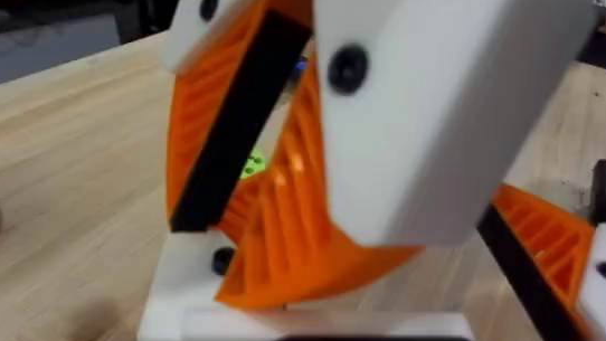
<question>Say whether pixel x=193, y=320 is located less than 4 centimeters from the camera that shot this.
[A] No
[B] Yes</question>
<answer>A</answer>
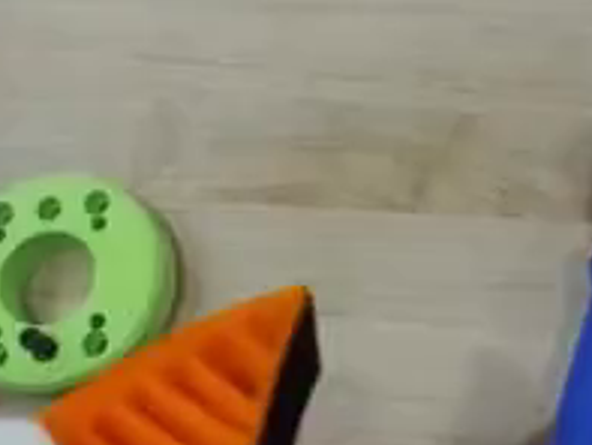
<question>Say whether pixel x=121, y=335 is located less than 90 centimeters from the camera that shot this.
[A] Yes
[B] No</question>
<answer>A</answer>
